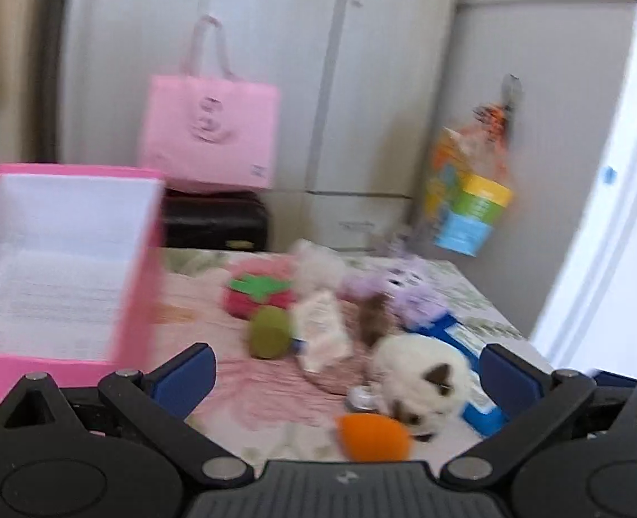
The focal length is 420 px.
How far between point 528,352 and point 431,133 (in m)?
0.936

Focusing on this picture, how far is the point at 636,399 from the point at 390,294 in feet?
1.189

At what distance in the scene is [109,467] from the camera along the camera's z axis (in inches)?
2.28

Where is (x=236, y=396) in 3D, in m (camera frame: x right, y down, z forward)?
(-0.065, 0.106, 0.309)

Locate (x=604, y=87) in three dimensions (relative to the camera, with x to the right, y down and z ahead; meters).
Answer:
(0.524, -0.316, 0.589)

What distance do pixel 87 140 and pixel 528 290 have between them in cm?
110.5

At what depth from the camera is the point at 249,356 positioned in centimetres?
35.2

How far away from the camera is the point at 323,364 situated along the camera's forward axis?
0.337 m

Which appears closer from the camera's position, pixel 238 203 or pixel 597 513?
pixel 597 513

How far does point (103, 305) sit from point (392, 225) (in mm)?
1093

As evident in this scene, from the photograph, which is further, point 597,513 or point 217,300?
point 217,300

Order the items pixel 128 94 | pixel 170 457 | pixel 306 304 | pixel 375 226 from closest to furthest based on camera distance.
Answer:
1. pixel 170 457
2. pixel 306 304
3. pixel 128 94
4. pixel 375 226

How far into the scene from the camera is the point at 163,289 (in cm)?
41.4

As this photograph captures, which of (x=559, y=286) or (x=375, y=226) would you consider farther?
(x=375, y=226)

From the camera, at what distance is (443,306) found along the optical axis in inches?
16.45

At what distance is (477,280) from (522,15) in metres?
0.676

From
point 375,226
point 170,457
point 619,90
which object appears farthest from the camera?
point 375,226

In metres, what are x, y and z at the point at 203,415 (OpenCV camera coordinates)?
(-0.086, 0.115, 0.285)

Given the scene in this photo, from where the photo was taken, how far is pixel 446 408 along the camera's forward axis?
266mm

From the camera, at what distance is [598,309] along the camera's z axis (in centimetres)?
78.3

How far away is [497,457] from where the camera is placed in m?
0.063

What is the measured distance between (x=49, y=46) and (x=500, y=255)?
131.4 cm

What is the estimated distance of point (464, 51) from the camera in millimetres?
1047
